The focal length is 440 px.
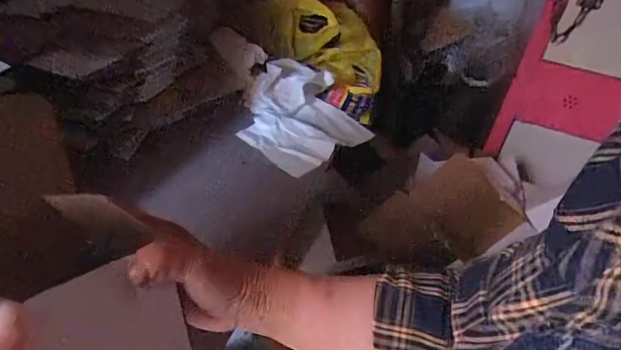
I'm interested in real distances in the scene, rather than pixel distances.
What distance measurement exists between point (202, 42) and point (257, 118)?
0.161 meters

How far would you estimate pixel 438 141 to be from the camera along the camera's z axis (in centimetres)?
102.2

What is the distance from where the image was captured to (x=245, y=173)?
737 mm

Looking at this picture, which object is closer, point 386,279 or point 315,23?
point 386,279

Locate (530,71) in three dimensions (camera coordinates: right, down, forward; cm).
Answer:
(40.7, -19.2, 81.3)

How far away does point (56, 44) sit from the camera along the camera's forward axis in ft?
1.741

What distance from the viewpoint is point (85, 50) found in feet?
1.795

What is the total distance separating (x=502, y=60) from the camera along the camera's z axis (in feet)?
3.633

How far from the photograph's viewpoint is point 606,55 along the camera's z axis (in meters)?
0.758

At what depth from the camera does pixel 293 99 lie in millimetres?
682

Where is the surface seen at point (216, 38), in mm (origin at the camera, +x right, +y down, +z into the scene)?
(-151, -220, 707)

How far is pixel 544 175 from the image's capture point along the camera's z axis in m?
0.903

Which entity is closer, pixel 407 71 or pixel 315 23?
pixel 315 23

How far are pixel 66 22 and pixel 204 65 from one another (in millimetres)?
203

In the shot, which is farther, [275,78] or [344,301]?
[275,78]

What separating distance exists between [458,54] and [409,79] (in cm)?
13.2

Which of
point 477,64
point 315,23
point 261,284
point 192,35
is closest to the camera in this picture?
point 261,284

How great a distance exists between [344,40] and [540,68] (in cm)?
36.1

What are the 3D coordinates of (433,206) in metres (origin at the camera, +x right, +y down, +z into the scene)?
(0.217, 0.056, 0.776)

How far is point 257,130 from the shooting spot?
63.2 centimetres

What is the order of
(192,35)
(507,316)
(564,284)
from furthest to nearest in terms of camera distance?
(192,35) → (507,316) → (564,284)

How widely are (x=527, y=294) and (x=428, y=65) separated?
98.0cm

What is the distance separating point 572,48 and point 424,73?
395 millimetres
